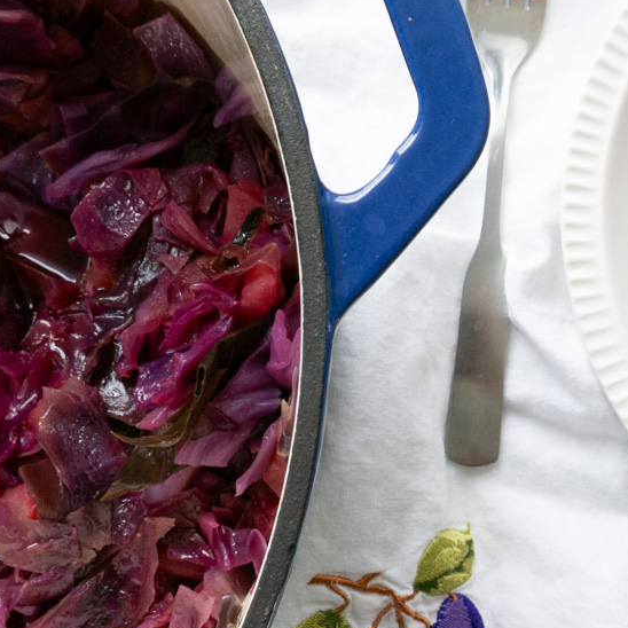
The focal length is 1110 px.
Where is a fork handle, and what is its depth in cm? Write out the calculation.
Position in the image: (483, 308)
Endpoints: (470, 465), (497, 54)
Size in the image = sqrt((497 - 470)**2 + (465 - 54)**2) = 412 px
Actual size ~ 12.7 cm
Depth = focal length * actual size / size in the image = 1110 * 12.7 / 412 = 34.2 cm
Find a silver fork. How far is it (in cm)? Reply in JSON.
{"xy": [497, 61], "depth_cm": 34.5}
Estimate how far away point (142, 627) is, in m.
0.287
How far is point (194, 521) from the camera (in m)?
0.288
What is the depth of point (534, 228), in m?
0.347
